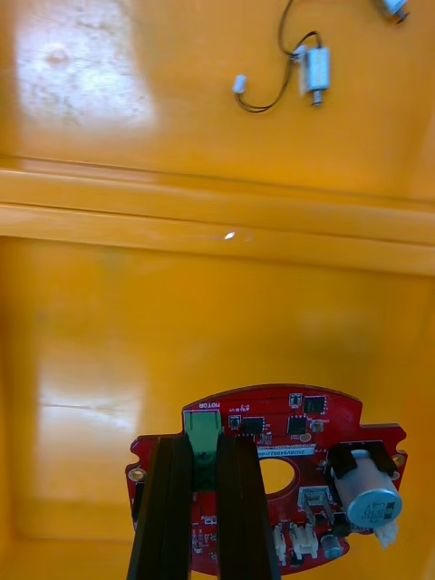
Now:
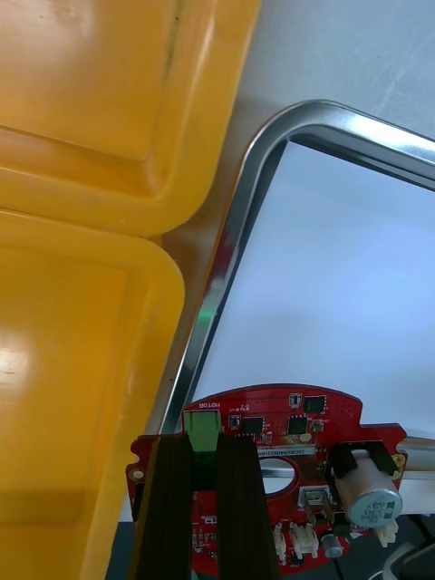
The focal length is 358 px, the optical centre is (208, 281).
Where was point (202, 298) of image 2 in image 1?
out of view
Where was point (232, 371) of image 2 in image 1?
out of view
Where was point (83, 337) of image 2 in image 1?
[387, 360]
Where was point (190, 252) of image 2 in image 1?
out of view
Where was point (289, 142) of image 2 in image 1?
out of view
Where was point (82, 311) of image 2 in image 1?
[389, 336]
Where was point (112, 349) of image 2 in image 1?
[411, 369]
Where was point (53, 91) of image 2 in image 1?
[389, 161]
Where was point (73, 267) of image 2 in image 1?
[388, 298]
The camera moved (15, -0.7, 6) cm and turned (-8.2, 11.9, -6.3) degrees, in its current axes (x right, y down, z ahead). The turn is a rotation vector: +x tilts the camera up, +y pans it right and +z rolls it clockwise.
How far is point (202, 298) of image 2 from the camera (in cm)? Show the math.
Match in image 1: out of view, so can't triangulate
Depth by eye ≈ 20.2 cm
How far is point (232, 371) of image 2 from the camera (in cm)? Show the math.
Match in image 1: out of view, so can't triangulate
Depth by eye ≈ 26.3 cm
